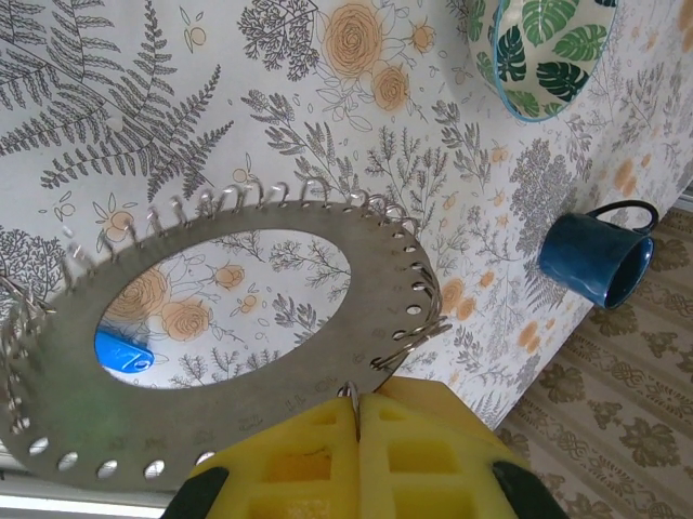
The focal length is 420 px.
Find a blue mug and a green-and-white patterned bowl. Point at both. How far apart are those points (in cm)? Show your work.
Blue mug: at (592, 256), depth ~ 43.8 cm
Green-and-white patterned bowl: at (537, 49), depth ~ 31.5 cm
Offset in the image plane ~ 19.2 cm
Depth offset = 43.8 - 31.5 = 12.3 cm
Distance = sqrt(offset in the image plane**2 + depth offset**2) = sqrt(19.2**2 + 12.3**2) = 22.8 cm
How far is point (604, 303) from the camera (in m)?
0.442
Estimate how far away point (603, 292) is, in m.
0.432
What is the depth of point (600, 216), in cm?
54.9
